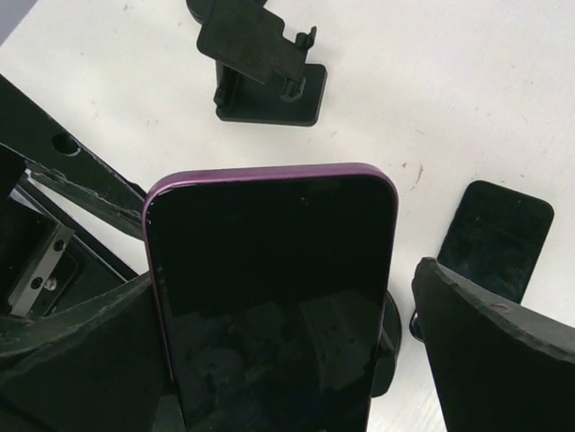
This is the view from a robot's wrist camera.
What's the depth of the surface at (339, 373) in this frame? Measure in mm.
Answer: It's roughly 130 mm from the lens.
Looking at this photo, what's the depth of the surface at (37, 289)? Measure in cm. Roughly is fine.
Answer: Its depth is about 19 cm.
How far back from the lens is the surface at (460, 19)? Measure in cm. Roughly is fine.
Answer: Depth: 40 cm.
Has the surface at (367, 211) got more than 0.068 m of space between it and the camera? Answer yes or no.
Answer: Yes
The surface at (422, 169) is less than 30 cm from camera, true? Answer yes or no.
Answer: No
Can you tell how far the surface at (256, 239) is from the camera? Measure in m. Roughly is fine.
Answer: Roughly 0.11 m from the viewpoint.
